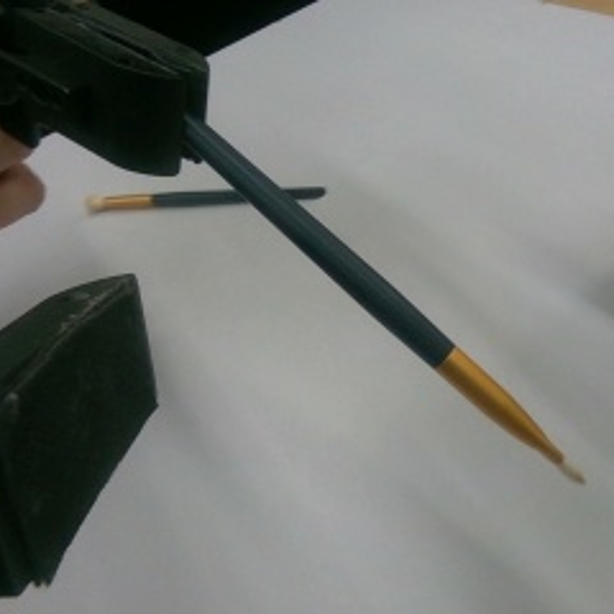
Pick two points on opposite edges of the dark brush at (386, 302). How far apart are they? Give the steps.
True span: about 13.8 cm
Edge pixels: (188, 123), (582, 481)
Apparent span = sqrt((582 - 188)^2 + (481 - 123)^2) = 532 px
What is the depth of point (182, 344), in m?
0.260
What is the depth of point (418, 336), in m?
0.123
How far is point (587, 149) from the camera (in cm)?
29.8
